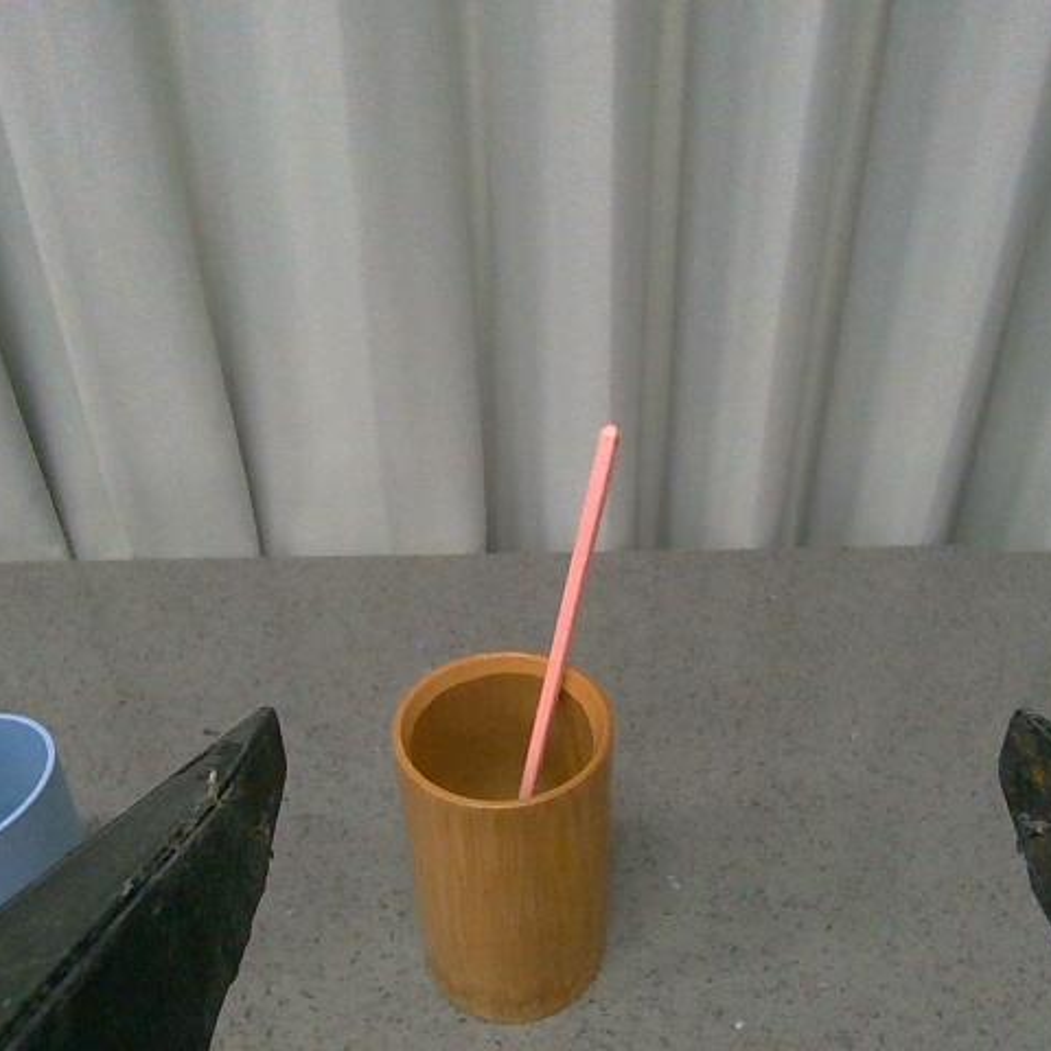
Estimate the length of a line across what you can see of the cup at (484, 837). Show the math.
True size ≈ 7.3 cm
Opposite edges: (408, 837), (609, 837)
Apparent size = 609 − 408 = 201 px
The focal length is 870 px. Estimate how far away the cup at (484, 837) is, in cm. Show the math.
Depth = focal length × true size ÷ apparent size = 870 × 7.3 ÷ 201 = 31.6 cm
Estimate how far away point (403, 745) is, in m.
0.31
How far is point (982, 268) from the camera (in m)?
0.56
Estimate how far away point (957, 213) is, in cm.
55.7
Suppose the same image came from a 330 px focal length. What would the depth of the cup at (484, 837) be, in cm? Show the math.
Depth = focal length × true size ÷ apparent size = 330 × 7.3 ÷ 201 = 12.0 cm
